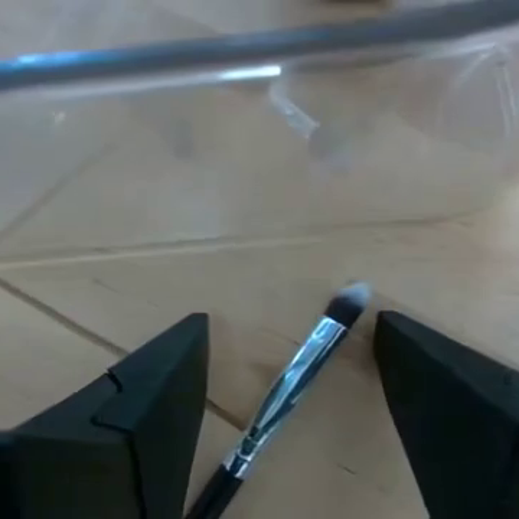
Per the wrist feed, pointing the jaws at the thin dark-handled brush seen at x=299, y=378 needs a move down.
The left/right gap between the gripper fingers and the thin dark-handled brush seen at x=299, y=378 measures 0.1 cm left.
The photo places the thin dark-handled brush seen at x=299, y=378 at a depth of 11.1 cm.
